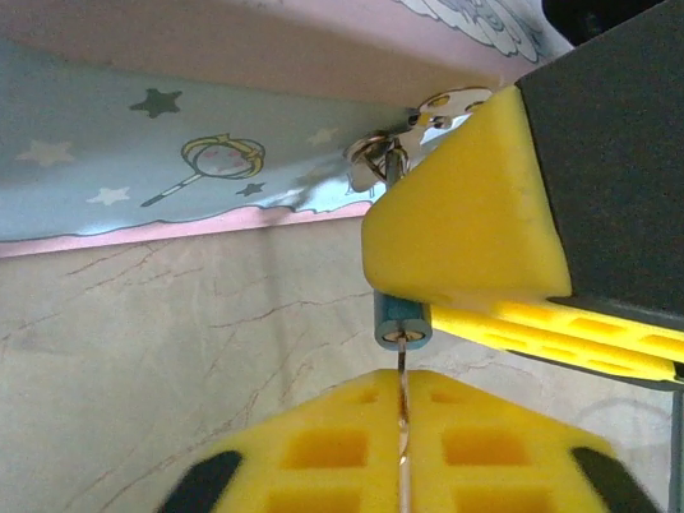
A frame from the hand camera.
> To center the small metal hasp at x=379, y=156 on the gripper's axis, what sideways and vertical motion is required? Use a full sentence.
The alignment correction needed for the small metal hasp at x=379, y=156 in the gripper's frame is 0.6 cm left and 3.0 cm up.
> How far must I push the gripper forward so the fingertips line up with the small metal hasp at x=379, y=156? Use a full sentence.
Projected onto the approach axis, the distance from the fingertips to the small metal hasp at x=379, y=156 comes to 4.7 cm.
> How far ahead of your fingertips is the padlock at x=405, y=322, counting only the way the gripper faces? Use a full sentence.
The forward distance from the fingertips along the approach axis to the padlock at x=405, y=322 is 1.1 cm.
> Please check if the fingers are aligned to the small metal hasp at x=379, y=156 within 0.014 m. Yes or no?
No.
